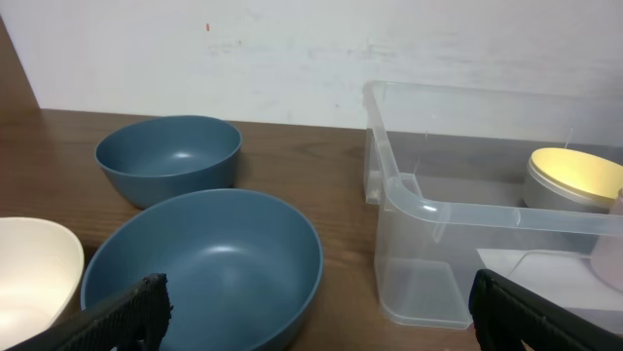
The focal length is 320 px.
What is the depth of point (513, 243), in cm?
19.7
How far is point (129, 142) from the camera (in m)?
0.417
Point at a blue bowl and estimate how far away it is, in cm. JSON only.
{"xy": [167, 157], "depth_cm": 46.1}
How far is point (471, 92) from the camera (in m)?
0.398
